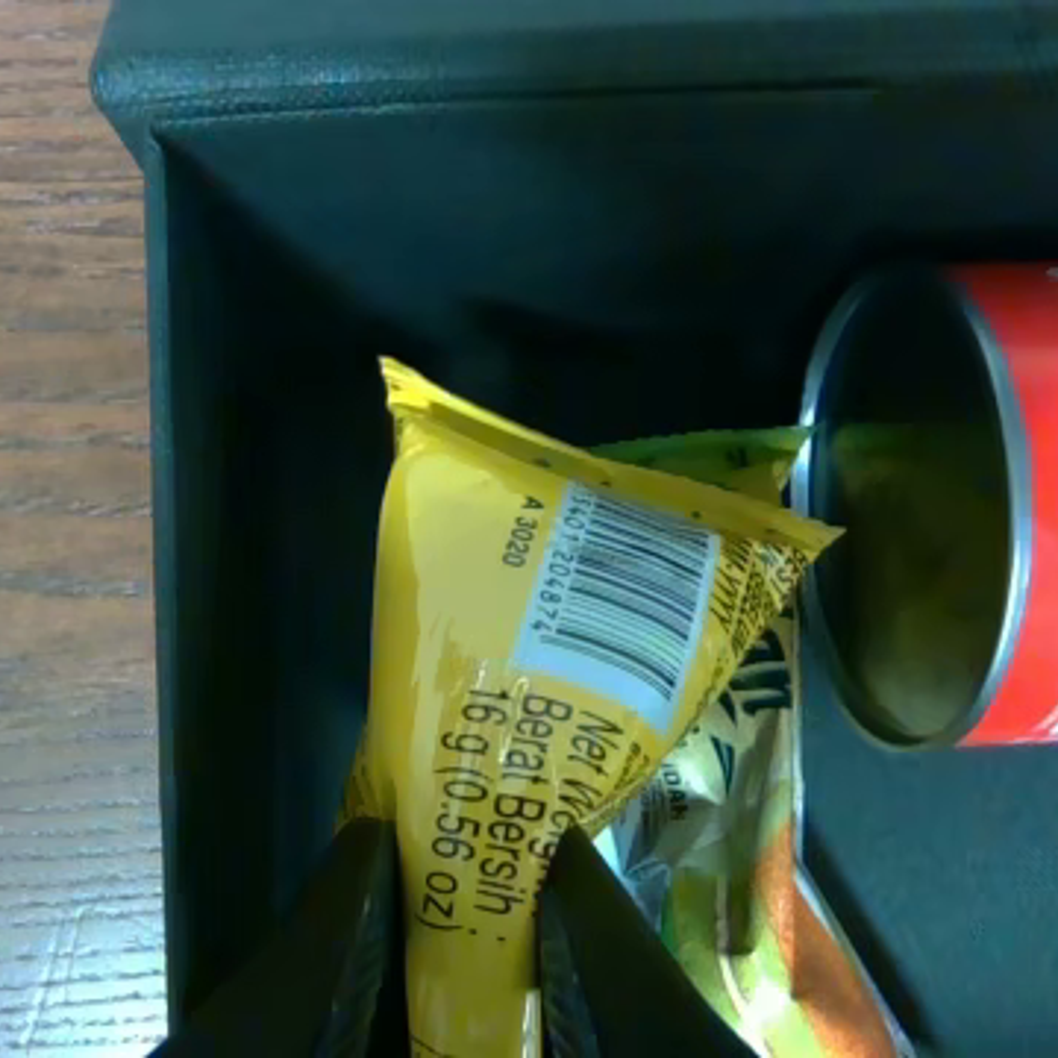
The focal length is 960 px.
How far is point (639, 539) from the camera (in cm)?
9.9
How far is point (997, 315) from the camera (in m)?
0.110
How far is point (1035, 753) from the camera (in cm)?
16.6
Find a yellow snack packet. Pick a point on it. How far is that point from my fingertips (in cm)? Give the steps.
Where the fingertips would meet: pixel (447, 868), depth ≈ 9.5 cm
Yellow snack packet: pixel (589, 574), depth ≈ 9.5 cm
Forward = object depth - fingertip depth = 9.5 - 9.5 = 0.0 cm
Right of the fingertips ≈ 1.4 cm
Down from the fingertips ≈ -2.9 cm
Distance = sqrt(forward^2 + right^2 + down^2) = sqrt(0.0^2 + 1.4^2 + (-2.9)^2) = 3.2 cm
